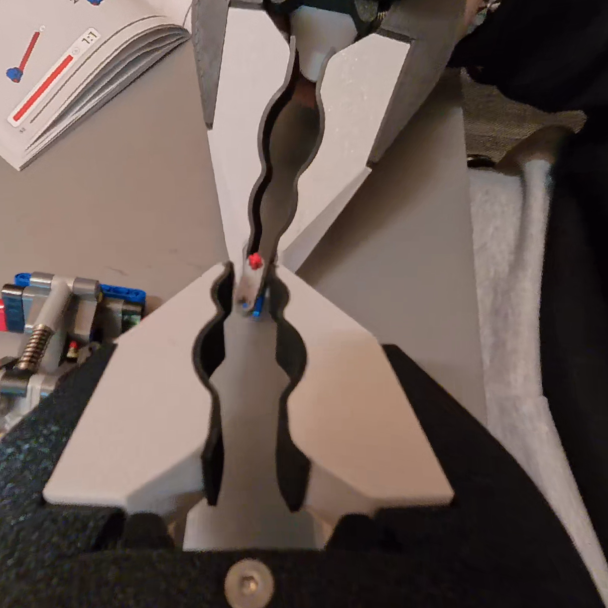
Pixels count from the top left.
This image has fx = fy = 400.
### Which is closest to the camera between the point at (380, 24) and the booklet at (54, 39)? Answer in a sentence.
When the point at (380, 24) and the booklet at (54, 39) are compared by distance to the camera, the closer is the point at (380, 24).

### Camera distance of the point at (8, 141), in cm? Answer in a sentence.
In this image, the depth of the point at (8, 141) is roughly 20.3 centimeters.

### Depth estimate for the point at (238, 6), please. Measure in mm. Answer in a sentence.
Looking through the camera, the point at (238, 6) is about 141 millimeters away.

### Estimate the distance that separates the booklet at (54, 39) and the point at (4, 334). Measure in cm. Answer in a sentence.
The segment joining the booklet at (54, 39) and the point at (4, 334) has a length of 16.9 centimeters.

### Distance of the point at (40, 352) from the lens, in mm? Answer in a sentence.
Measured from the camera, the point at (40, 352) is 123 millimeters away.

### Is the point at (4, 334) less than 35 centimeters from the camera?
Yes

